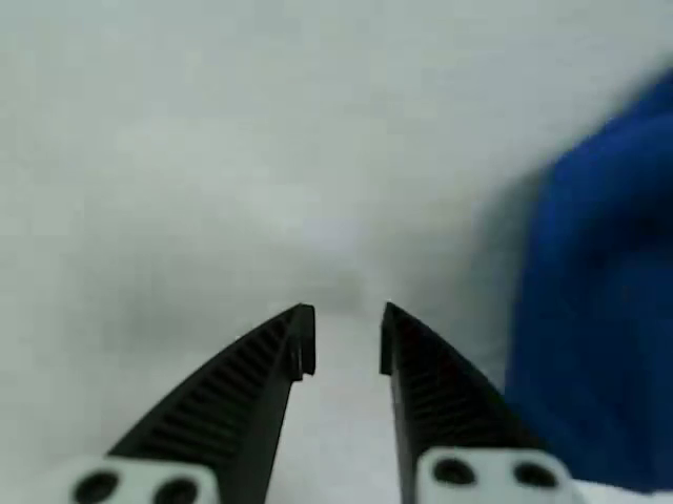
The depth of the surface at (270, 201) is 0.124 m.
Measured from the camera, the surface at (265, 380) is 0.101 m away.
In the depth comparison of the surface at (636, 260) and the surface at (246, 458), the closer one is the surface at (246, 458).
Judging by eye, the surface at (169, 247) is 0.130 m from the camera.
